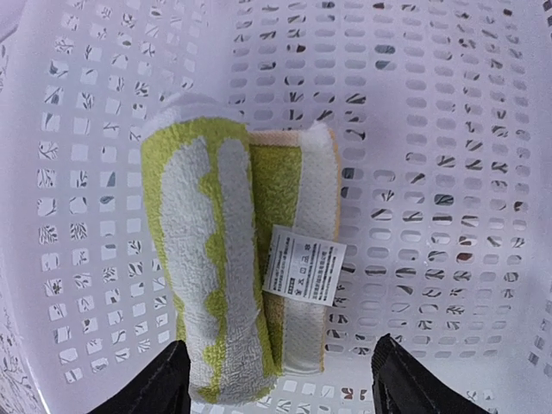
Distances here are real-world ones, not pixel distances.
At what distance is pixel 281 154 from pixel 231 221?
0.035 meters

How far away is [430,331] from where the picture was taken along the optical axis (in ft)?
0.444

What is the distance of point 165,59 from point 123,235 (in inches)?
3.42

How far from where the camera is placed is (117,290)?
0.116 m

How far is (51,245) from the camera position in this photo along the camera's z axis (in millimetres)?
88

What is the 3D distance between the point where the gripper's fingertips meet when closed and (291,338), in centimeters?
3.3

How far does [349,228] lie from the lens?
0.473 feet

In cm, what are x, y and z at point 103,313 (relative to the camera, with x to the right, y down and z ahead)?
(-7.7, 4.8, 10.8)

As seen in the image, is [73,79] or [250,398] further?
[250,398]

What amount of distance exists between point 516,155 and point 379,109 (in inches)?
3.18

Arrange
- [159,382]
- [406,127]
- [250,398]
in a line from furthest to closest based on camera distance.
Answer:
1. [406,127]
2. [250,398]
3. [159,382]

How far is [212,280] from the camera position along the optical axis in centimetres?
10.3

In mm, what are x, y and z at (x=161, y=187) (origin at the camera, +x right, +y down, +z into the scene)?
(-42, -6, 101)

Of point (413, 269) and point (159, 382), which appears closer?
point (159, 382)

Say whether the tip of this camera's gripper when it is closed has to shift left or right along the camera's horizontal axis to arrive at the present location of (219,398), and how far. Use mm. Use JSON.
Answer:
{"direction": "left", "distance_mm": 27}

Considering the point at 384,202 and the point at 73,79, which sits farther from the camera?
the point at 384,202

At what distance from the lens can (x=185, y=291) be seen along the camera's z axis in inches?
4.11

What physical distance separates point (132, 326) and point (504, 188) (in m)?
0.202

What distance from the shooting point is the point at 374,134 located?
0.139m

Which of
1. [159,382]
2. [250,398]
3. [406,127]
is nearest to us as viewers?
[159,382]

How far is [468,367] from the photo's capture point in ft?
0.425

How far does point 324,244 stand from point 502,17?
0.560 feet

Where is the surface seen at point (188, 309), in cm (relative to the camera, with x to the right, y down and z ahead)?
(-3.4, 4.0, 10.6)

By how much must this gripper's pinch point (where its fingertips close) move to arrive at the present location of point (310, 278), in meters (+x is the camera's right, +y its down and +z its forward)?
(0.013, -0.021, 0.028)

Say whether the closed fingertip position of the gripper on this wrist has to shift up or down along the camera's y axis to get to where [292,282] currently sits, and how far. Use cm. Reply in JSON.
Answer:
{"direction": "up", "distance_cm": 1.9}

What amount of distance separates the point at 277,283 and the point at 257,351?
0.031 metres

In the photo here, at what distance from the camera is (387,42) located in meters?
0.133
